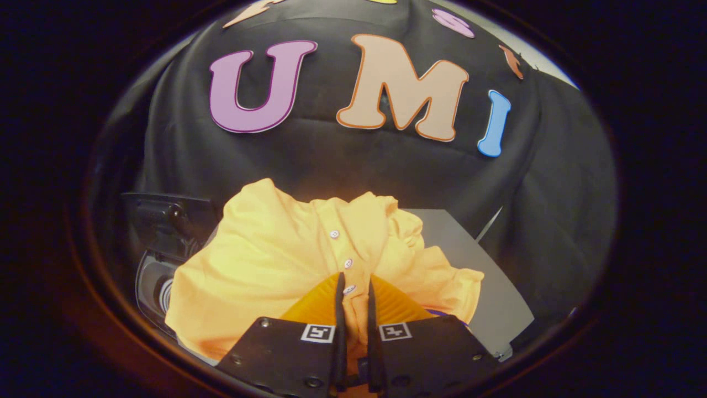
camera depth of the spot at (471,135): 42.6 centimeters.
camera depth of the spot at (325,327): 6.6 centimeters.
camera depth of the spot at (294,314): 8.2 centimeters.
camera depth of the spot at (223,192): 42.9 centimeters.
